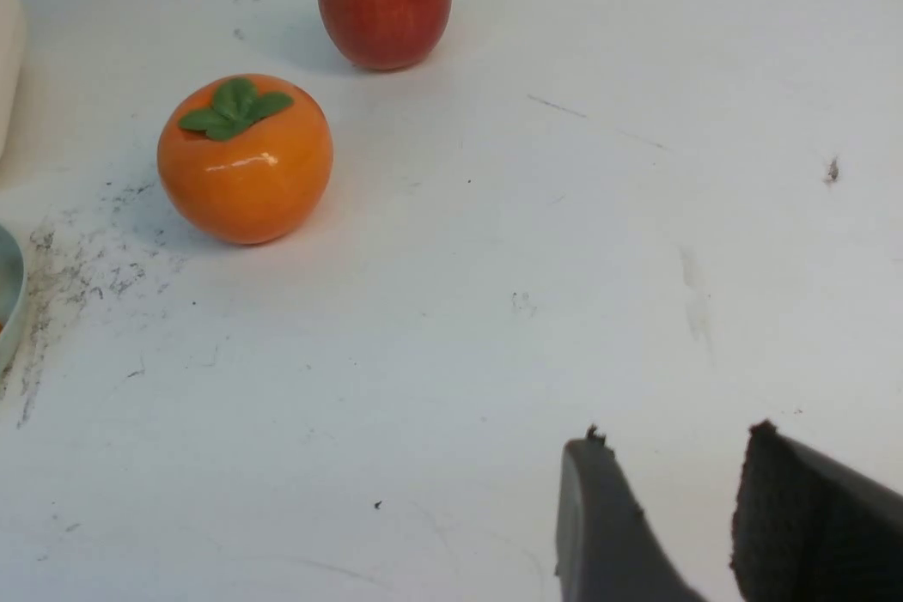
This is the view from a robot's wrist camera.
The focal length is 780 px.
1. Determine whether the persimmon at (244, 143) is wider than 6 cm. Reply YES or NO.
YES
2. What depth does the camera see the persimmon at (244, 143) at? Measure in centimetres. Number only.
35.1
